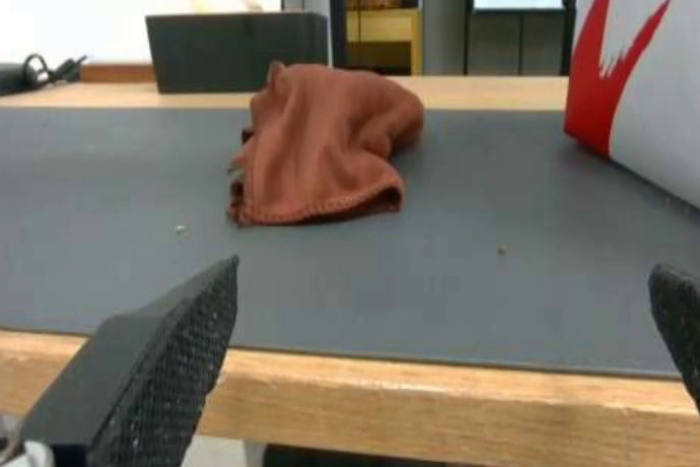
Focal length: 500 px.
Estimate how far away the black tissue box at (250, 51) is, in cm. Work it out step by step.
True size ≈ 23.9 cm
Edge pixels: (151, 54), (327, 50)
Apparent size = √((327 - 151)² + (54 - 50)²) = 176 px
Depth = focal length · true size / apparent size = 500 · 23.9 / 176 = 67.9 cm
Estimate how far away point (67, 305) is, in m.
0.200
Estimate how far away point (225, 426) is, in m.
0.176
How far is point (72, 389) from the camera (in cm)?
7.8
